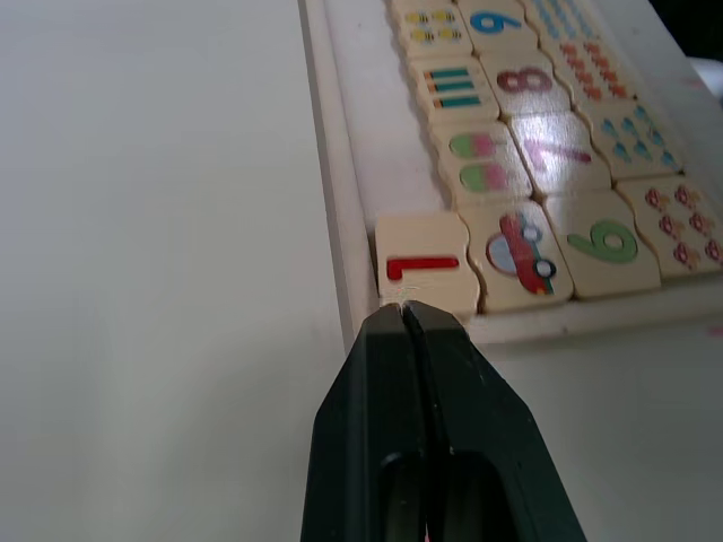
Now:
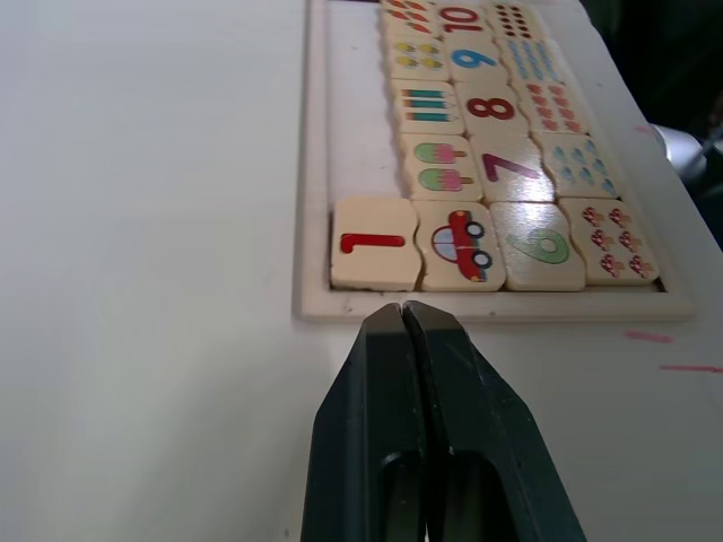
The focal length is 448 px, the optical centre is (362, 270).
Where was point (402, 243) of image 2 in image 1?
[455, 263]
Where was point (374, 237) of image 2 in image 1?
[423, 259]
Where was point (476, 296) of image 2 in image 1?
[544, 312]
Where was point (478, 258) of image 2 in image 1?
[540, 266]
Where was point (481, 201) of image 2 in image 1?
[532, 198]
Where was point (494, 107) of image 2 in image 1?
[528, 79]
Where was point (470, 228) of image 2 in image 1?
[525, 233]
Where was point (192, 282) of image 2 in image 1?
[233, 337]
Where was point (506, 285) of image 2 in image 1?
[575, 294]
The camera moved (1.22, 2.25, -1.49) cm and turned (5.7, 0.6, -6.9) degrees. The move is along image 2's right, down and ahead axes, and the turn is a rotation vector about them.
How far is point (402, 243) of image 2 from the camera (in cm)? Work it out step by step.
In image 1: (455, 263)
Lens distortion: small
Corrected for the turn = (455, 263) rotated by (-5.7, -0.6, 6.9) degrees = (448, 319)
Disparity in y = 319 - 243 = 76 px
Pixels from centre = 319 - 270 = 49 px
Depth = (focal length * move down - pixels from centre * move ahead) / disparity = (448 * 2.25 - 49 * (-1.49)) / 76 = (1008 - (-73.01)) / 76 = 1081.01 / 76 = 14.2 cm
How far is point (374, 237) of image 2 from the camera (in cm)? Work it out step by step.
In image 1: (423, 259)
Lens distortion: small
Corrected for the turn = (423, 259) rotated by (-5.7, -0.6, 6.9) degrees = (417, 311)
Disparity in y = 311 - 237 = 74 px
Pixels from centre = 311 - 270 = 41 px
Depth = (focal length * move down - pixels from centre * move ahead) / disparity = (448 * 2.25 - 41 * (-1.49)) / 74 = (1008 - (-61.09)) / 74 = 1069.09 / 74 = 14.4 cm
